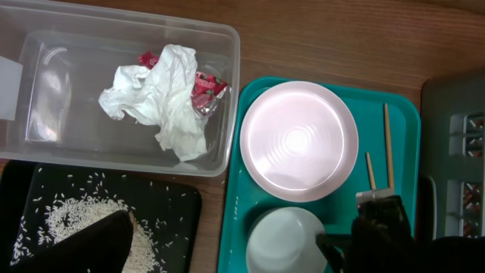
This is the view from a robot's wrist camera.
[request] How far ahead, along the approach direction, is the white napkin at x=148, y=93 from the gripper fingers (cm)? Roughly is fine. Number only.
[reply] 27
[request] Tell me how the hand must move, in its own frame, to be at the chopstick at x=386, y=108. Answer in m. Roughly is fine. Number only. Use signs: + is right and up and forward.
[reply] 0.24, -0.07, 0.32
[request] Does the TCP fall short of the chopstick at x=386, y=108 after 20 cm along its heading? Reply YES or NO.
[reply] YES.
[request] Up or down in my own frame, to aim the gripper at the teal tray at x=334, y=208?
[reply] down
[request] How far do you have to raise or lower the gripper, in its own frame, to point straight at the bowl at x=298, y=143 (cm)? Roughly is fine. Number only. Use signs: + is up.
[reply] -11
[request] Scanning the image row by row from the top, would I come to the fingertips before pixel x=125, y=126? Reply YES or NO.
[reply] NO.
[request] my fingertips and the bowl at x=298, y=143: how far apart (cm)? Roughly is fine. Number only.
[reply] 32
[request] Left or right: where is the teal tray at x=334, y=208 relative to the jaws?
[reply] right
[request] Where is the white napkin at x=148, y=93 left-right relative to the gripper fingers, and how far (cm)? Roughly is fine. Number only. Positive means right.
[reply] -13
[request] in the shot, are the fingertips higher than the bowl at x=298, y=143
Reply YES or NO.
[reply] NO.
